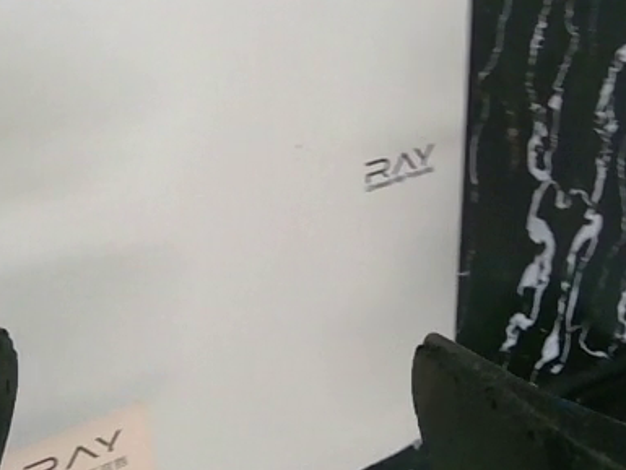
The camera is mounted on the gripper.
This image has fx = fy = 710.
Say how much deeper the point at (382,135) sits than the point at (51,405).
Options: 3.2 inches | 1.5 inches | 2.2 inches
2.2 inches
Tell me the distance from the camera to the point at (122,41).
Options: 18.3 inches | 9.2 inches | 4.6 inches | 2.3 inches
9.2 inches
Depth reading at the point at (225,60)?
Options: 18.5 inches | 3.0 inches | 10.1 inches | 5.5 inches
10.1 inches
What's the 3D distance the point at (382,135) to the point at (381,425)?
Options: 1.4 inches | 6.2 inches | 2.9 inches
6.2 inches
Say the depth of the point at (569,80).
Options: 14.9 inches | 7.3 inches
14.9 inches
From the camera's point of view, is the point at (381,425) or the point at (10,252) farther away?
Options: the point at (10,252) | the point at (381,425)
the point at (381,425)
